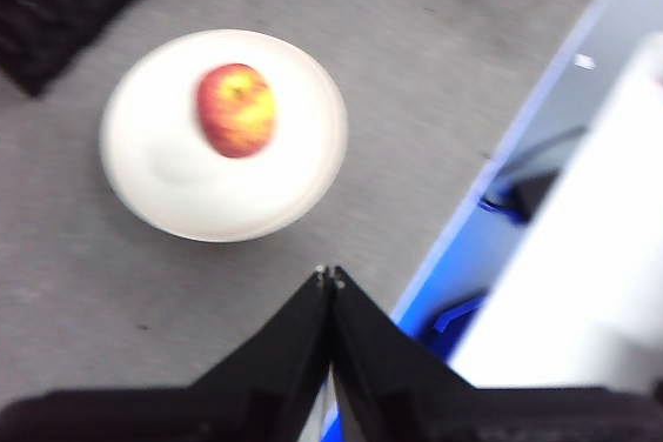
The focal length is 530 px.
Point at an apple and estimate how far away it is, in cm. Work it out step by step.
Location: (235, 106)
Opposite edges: (228, 65), (244, 157)
Apparent size = sqrt((244 - 228)**2 + (157 - 65)**2) = 93 px
Real size ~ 7.8 cm
Distance from the camera = focal length * real size / apparent size = 530 * 7.8 / 93 = 44.5 cm
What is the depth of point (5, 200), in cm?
46.2
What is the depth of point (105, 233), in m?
0.450
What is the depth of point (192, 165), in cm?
47.0
